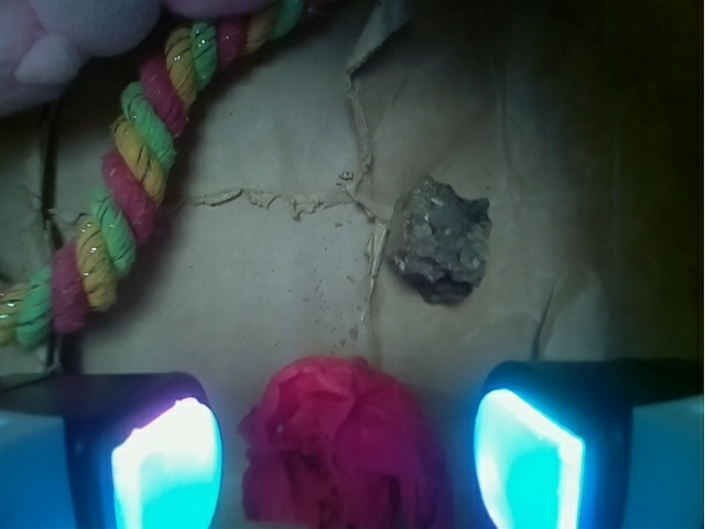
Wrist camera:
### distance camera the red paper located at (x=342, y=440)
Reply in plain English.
Looking through the camera, the red paper located at (x=342, y=440) is about 3 inches away.

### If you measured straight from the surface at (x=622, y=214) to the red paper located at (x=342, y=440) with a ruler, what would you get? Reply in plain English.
The 3D distance between the surface at (x=622, y=214) and the red paper located at (x=342, y=440) comes to 4 inches.

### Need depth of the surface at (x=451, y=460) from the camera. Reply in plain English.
The camera sees the surface at (x=451, y=460) at a depth of 5 inches.

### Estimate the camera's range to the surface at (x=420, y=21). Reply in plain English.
Seen from the camera, the surface at (x=420, y=21) lies at a depth of 5 inches.

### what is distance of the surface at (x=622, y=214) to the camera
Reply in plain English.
In this image, the depth of the surface at (x=622, y=214) is roughly 4 inches.

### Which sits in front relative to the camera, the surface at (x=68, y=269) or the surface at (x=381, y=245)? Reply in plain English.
Of the surface at (x=68, y=269) and the surface at (x=381, y=245), the one in front from the camera's view is the surface at (x=68, y=269).

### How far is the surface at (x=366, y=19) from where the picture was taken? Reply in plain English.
The estimated depth of the surface at (x=366, y=19) from the camera is 5 inches.

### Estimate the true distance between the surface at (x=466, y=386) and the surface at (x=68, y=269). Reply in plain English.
The vector from the surface at (x=466, y=386) to the surface at (x=68, y=269) has a length of 5 inches.

